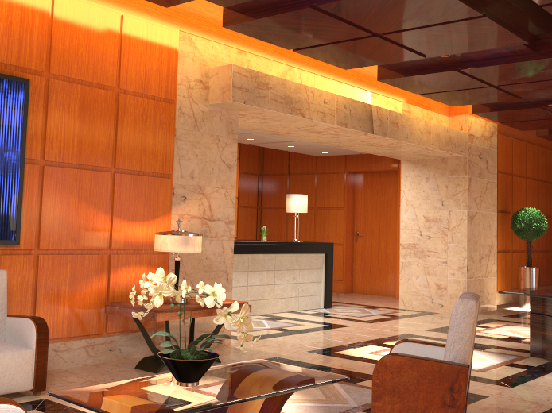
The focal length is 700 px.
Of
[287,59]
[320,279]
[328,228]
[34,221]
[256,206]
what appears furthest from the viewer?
[256,206]

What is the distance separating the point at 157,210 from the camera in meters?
7.30

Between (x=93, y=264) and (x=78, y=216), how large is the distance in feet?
1.63

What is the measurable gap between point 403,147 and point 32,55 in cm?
677

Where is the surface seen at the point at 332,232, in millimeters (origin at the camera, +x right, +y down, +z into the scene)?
(1260, 569, 15807)

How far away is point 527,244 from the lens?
46.3 feet

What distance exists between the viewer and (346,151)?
550 inches

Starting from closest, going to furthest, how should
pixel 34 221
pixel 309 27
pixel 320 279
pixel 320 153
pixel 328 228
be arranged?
pixel 34 221 < pixel 309 27 < pixel 320 279 < pixel 320 153 < pixel 328 228

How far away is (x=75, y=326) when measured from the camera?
6.54 metres

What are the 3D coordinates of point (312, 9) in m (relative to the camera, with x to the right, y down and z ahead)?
(0.32, -1.74, 6.15)

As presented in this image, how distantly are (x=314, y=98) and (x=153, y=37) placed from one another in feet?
8.17

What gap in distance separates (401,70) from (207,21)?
2524 mm

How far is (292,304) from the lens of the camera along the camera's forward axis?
464 inches

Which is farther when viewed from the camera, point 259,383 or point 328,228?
point 328,228

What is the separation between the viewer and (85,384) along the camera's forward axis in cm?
588

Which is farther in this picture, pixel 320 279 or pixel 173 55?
pixel 320 279

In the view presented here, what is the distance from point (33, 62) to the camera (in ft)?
20.2

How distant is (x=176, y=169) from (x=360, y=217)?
8751 millimetres

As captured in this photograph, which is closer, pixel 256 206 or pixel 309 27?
pixel 309 27

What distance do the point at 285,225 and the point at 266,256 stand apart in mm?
5458

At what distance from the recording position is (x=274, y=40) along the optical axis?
7.17 m

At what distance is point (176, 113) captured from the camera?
298 inches

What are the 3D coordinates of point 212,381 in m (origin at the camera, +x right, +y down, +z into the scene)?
(-0.35, 0.96, 3.92)
